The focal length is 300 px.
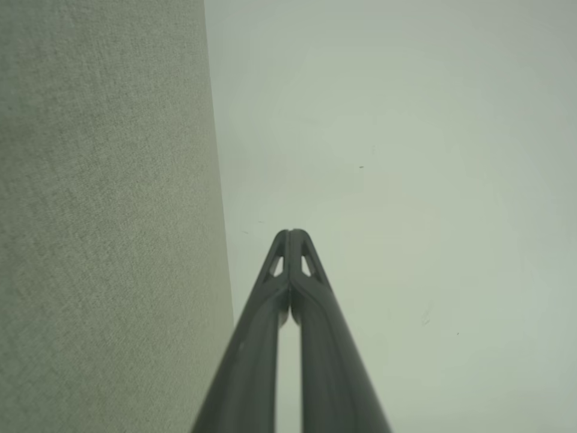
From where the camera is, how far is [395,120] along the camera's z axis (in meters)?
0.52

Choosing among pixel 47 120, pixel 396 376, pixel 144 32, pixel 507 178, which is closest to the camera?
pixel 47 120

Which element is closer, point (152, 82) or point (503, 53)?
point (152, 82)

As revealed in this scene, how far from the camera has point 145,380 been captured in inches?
8.41

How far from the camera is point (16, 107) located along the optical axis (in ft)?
0.32

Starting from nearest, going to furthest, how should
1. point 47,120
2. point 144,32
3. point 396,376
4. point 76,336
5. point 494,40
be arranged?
point 47,120 → point 76,336 → point 144,32 → point 494,40 → point 396,376

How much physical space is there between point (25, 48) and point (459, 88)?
55.8cm

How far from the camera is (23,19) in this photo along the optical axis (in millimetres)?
95

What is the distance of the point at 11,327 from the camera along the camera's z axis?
0.360ft

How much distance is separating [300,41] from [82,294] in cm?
47.9

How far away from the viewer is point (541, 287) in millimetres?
621

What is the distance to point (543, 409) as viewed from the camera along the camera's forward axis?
2.487 feet

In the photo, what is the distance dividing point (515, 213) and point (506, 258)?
0.10 meters

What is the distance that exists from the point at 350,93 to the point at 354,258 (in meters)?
0.33

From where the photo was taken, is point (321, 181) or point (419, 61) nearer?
point (419, 61)

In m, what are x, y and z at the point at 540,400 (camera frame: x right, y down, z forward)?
(0.653, 0.477, 0.745)

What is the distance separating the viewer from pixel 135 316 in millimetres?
190

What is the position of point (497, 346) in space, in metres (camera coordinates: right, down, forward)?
(0.505, 0.314, 0.707)

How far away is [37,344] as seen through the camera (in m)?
0.12

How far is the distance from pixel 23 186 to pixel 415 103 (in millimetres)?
540

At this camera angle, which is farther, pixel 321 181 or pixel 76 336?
pixel 321 181

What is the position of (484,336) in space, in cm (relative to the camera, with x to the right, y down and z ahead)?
(46.5, 28.5, 70.0)

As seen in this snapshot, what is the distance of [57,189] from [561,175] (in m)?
0.71
